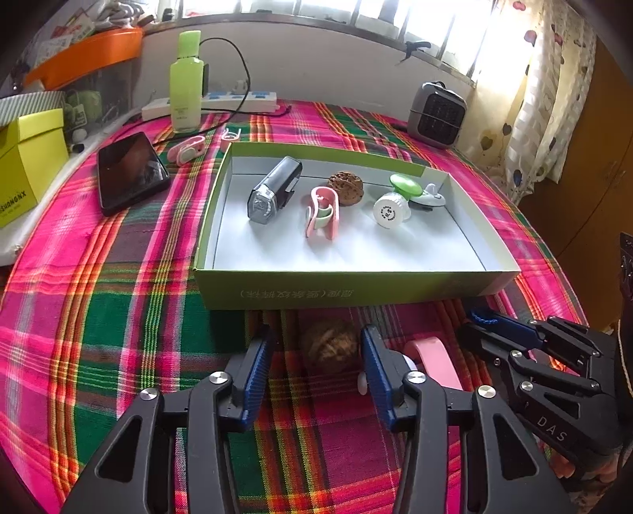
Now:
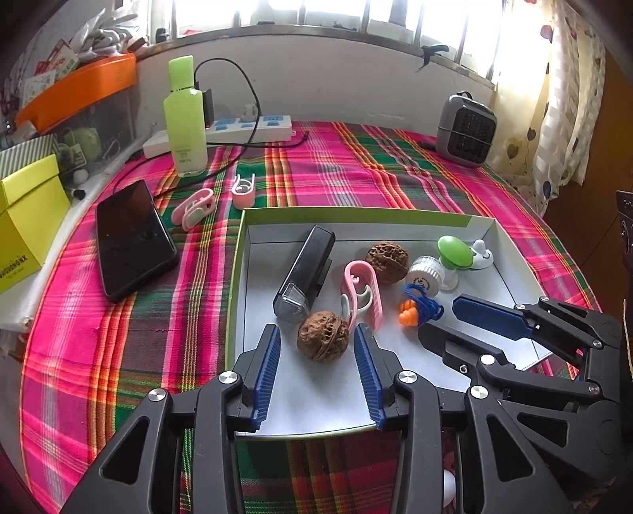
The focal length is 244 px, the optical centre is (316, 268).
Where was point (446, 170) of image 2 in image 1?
[414, 146]
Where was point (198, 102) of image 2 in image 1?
[200, 69]
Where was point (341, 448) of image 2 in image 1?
[296, 326]
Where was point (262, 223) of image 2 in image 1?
[244, 155]
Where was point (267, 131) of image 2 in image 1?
[254, 102]
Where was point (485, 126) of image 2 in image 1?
[454, 111]
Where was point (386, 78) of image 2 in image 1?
[368, 67]
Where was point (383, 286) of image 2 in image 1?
[343, 207]
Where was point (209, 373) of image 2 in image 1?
[184, 257]
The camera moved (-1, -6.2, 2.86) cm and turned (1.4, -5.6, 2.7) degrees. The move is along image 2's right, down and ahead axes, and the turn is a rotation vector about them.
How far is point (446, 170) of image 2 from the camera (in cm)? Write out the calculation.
Match in image 1: (414, 146)
Lens distortion: too large to triangulate
Estimated depth ~ 34.4 cm
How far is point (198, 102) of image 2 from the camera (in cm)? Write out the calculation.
Match in image 1: (200, 69)
Lens distortion: too large to triangulate
Estimated depth ~ 20.8 cm
